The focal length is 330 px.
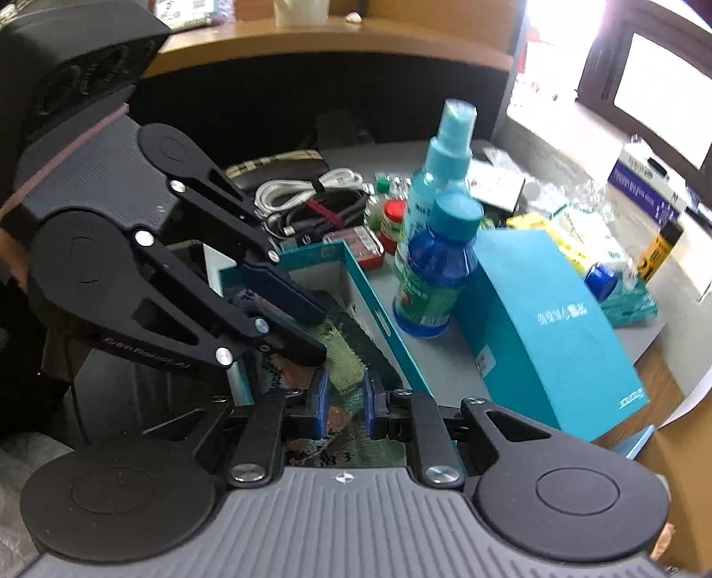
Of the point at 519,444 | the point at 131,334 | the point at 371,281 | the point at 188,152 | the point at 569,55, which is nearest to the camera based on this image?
the point at 519,444

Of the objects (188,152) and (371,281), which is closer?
(188,152)

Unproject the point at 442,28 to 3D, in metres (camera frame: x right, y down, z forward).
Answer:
(0.186, -0.518, 0.459)

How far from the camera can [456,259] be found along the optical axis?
0.586ft

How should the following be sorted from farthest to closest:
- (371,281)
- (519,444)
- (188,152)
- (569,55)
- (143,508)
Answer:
(569,55), (371,281), (188,152), (519,444), (143,508)

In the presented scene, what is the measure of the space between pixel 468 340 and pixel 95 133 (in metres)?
0.255

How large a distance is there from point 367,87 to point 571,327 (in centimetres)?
35.4

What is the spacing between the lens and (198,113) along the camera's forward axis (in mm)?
307

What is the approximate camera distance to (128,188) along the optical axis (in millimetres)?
112

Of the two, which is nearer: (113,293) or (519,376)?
(113,293)

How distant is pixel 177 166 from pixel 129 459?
0.139m

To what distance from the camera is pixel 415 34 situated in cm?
34.6

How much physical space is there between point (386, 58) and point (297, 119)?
0.137 m

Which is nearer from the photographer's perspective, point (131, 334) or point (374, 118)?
point (131, 334)

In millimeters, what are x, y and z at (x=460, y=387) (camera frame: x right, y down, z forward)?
(76, 60, 206)

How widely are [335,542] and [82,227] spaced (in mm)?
122

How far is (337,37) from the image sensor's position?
288mm

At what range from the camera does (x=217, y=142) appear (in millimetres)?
346

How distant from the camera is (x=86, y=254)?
0.088m

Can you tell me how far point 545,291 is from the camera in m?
0.190

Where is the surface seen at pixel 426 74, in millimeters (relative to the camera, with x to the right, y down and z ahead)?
(108, -298, 359)

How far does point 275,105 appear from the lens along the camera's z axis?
1.101ft

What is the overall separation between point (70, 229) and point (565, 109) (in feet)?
2.453
